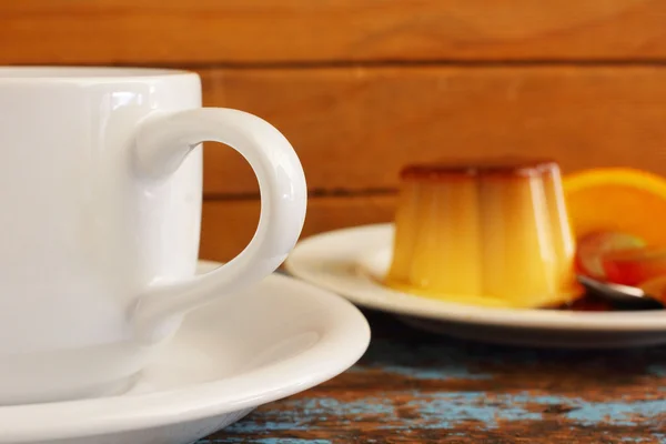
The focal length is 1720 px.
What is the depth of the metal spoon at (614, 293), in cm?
57.2
